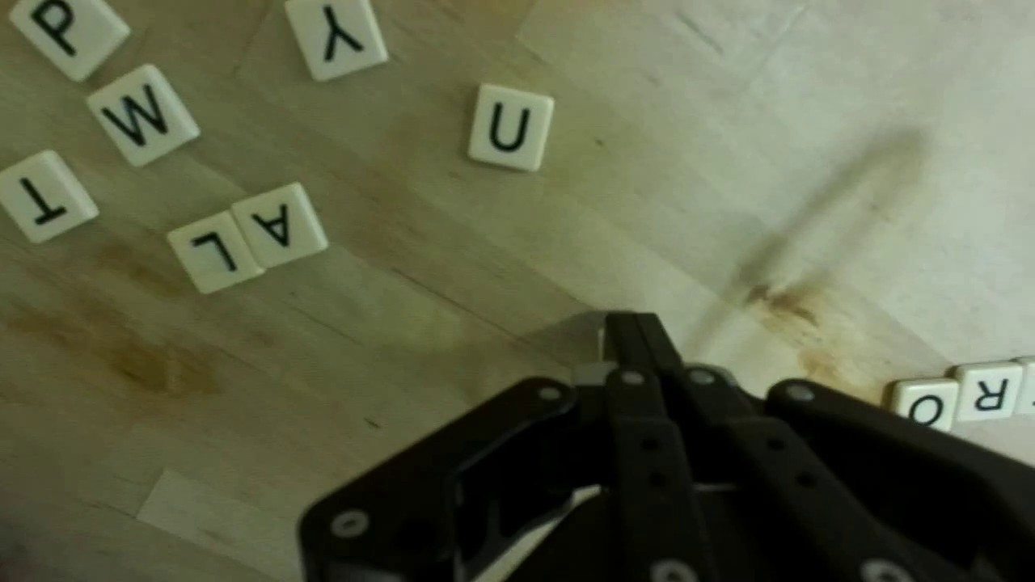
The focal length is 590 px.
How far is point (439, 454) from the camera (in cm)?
10.1
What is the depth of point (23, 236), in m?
0.158
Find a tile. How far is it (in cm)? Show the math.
Position in the image: (141, 114)
Edges: (111, 138), (176, 94)
Span in pixels = sqrt((176 - 111)^2 + (138 - 94)^2) = 78 px
Real span: about 2.0 cm
Depth = focal length * real span / span in pixels = 590 * 2.0 / 78 = 15.1 cm
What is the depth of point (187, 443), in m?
0.183
